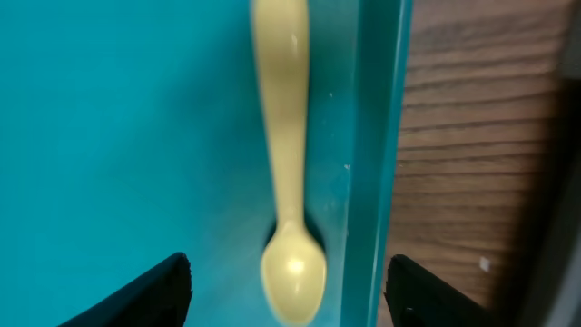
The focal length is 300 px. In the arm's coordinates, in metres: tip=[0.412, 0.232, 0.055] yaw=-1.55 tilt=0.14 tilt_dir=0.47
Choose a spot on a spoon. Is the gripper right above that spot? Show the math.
Spoon: at (293, 264)
Going straight down, the gripper lands at: (294, 210)
Offset right in the picture ≈ 0.000 m
Offset up in the picture ≈ -0.030 m
Picture right, in the arm's axes = (cos(yaw), sin(yaw)) = (cos(-1.55), sin(-1.55)) = (0.021, -1.000)
Picture up, in the arm's axes = (-sin(yaw), cos(yaw)) = (1.000, 0.021)
Move = offset right · picture right + offset up · picture up = 0.000 · (0.021, -1.000) + (-0.030) · (1.000, 0.021) = (-0.030, -0.001) m
Target = tip + move = (0.412, 0.232) + (-0.030, -0.001) = (0.382, 0.231) m
Length of the move = √((-0.030)² + (-0.001)²) = 0.030 m
Lined up (within 0.02 m)? 0.030 ≥ 0.02, so no
